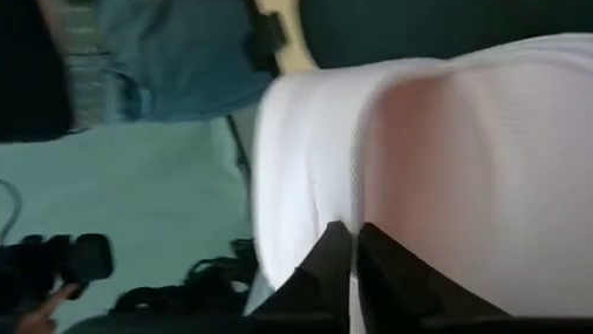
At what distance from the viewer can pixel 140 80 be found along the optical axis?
0.48 metres

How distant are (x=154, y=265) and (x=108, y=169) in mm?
492

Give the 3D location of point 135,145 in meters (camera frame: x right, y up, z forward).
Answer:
(-0.721, 0.094, 1.733)

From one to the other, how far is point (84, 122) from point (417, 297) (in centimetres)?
52.5

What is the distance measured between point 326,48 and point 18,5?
15.18 inches

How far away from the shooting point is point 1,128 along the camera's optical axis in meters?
0.46

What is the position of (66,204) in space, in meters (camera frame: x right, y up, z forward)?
(-0.963, -0.158, 1.622)

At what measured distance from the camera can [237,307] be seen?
0.48m

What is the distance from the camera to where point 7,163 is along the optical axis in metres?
1.51

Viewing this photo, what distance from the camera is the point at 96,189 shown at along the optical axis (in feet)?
5.50

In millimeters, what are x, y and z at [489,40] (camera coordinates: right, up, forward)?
(82, 54, 158)

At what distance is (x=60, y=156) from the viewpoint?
1598 mm

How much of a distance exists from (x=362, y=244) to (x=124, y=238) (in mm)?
1860

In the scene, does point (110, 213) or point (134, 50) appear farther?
point (110, 213)

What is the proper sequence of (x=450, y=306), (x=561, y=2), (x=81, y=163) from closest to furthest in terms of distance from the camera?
1. (x=450, y=306)
2. (x=561, y=2)
3. (x=81, y=163)

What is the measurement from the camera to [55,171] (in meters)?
1.59

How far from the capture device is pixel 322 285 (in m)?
0.07

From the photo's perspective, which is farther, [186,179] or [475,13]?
[186,179]

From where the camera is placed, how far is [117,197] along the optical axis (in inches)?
67.67

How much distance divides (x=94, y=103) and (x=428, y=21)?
0.43 metres

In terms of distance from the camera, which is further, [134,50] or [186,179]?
[186,179]

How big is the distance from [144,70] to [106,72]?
4.5 cm

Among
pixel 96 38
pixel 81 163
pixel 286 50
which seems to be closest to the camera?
pixel 286 50
